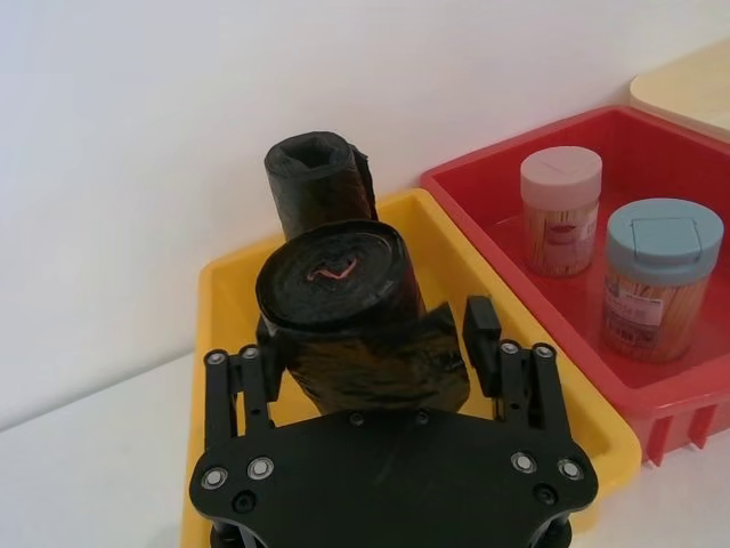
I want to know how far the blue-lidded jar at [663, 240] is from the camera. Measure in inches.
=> 8.7 in
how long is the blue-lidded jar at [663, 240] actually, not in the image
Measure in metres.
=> 0.092 m
